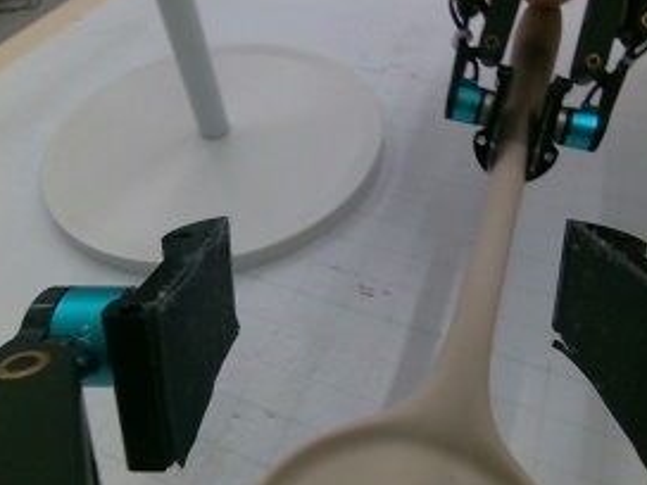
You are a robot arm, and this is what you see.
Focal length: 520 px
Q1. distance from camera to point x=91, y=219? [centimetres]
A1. 28.1

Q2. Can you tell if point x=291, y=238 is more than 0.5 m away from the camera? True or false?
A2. False.

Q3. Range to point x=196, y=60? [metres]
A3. 0.281

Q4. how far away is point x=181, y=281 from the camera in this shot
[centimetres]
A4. 8.0

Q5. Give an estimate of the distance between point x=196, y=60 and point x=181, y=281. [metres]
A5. 0.232

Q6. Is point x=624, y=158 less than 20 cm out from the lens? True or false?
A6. False.

